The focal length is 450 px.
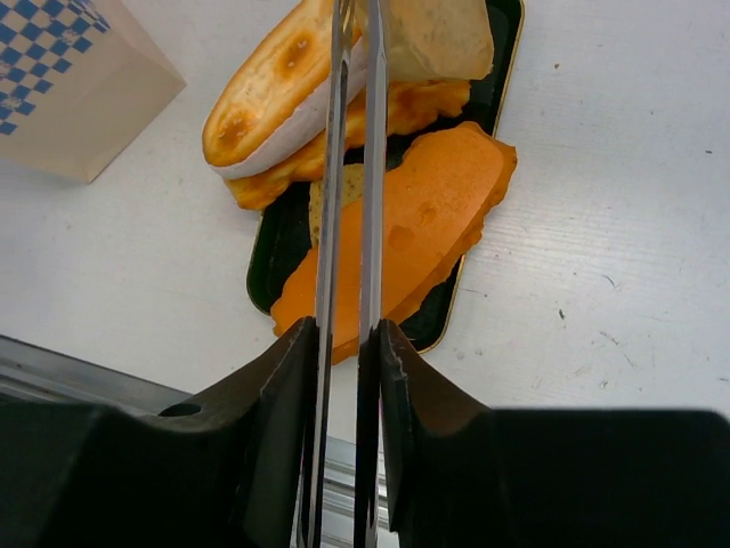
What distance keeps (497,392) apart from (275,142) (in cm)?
26.7

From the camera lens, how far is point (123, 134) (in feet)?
1.444

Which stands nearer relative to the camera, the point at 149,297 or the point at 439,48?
the point at 439,48

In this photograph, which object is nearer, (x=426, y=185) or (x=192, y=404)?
(x=192, y=404)

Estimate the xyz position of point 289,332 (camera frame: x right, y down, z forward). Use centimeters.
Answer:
(-2.2, 1.5, 12.9)

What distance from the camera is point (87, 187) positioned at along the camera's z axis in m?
0.472

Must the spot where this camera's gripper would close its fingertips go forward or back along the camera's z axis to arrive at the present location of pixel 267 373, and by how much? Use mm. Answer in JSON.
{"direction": "back", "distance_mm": 54}

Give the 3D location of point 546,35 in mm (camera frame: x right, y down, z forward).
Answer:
(152, -205, 370)

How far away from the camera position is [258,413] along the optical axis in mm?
74

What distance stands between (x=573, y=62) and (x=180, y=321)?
0.426m

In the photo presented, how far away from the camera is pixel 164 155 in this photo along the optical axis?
0.451 meters

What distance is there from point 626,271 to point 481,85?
0.638ft

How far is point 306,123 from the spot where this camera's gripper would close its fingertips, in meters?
0.224

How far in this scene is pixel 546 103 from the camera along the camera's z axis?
369mm

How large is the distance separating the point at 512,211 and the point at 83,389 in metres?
0.471

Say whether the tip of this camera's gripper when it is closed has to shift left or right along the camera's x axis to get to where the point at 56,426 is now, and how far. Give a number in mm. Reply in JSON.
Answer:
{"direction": "left", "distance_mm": 17}

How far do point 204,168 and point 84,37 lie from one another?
0.139 m

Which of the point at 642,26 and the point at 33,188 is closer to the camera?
the point at 642,26

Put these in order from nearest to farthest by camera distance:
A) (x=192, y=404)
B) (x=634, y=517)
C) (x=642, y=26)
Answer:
1. (x=634, y=517)
2. (x=192, y=404)
3. (x=642, y=26)

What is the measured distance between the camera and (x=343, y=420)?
403mm

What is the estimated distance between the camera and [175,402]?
44.9 cm

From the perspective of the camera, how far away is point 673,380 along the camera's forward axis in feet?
1.123

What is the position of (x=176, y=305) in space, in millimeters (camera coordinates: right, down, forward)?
(-189, 25, 445)

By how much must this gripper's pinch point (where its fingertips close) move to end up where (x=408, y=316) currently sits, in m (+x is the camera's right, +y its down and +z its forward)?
(0.044, 0.014, 0.235)

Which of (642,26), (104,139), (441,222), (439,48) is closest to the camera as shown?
(439,48)

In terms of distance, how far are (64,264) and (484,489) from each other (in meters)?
0.557

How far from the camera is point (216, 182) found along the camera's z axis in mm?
437
